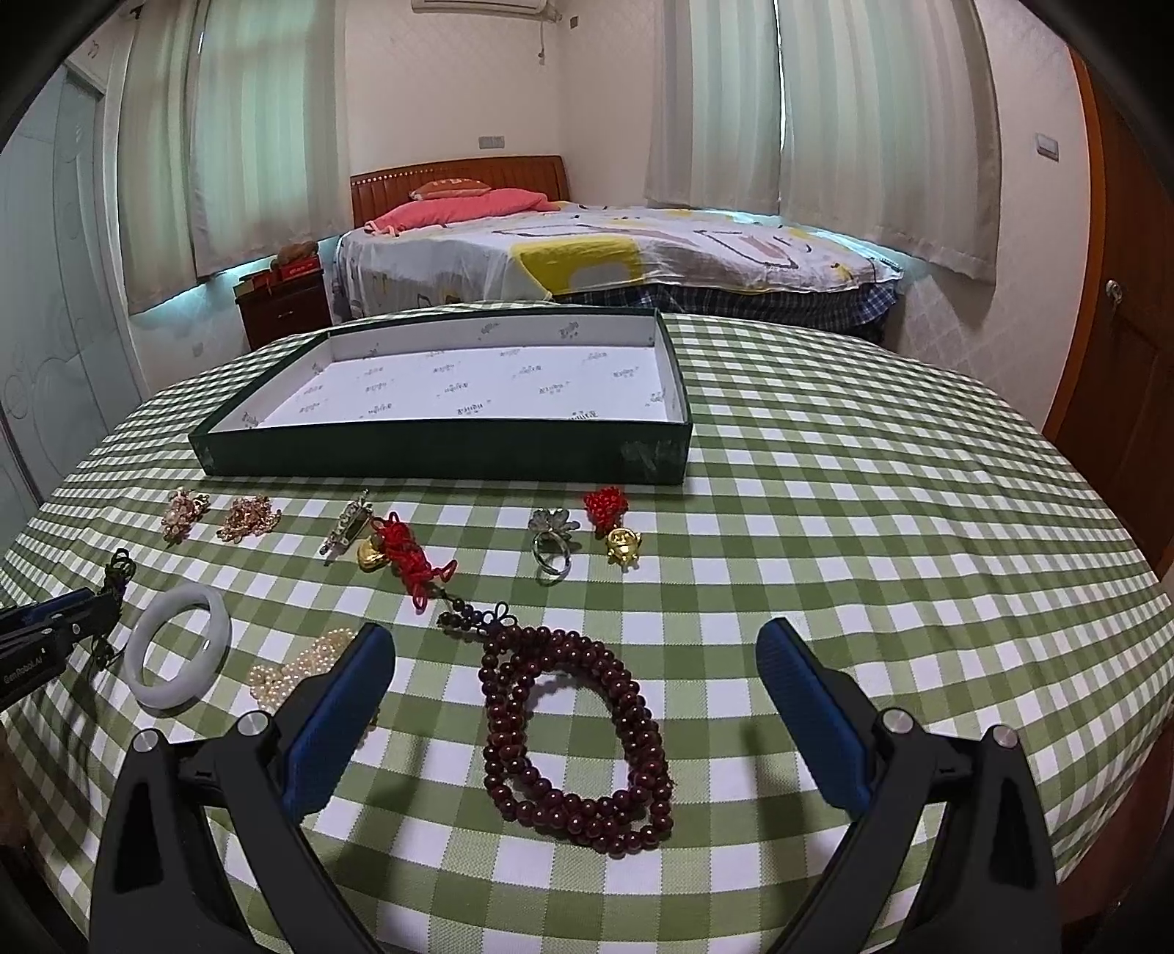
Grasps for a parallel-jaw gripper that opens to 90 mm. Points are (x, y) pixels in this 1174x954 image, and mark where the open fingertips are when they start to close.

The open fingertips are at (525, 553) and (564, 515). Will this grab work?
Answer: Yes

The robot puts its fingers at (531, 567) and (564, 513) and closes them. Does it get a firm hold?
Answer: Yes

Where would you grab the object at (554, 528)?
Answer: [[534, 567], [572, 514]]

